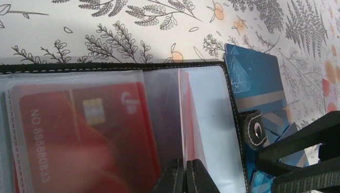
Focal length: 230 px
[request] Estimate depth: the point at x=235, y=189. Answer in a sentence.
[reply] That's 150 mm.
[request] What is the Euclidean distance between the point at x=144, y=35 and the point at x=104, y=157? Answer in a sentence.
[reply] My estimate is 78 mm.
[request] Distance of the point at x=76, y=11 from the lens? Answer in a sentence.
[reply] It's roughly 116 mm from the lens.
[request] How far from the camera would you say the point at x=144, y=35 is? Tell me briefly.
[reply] About 139 mm from the camera.
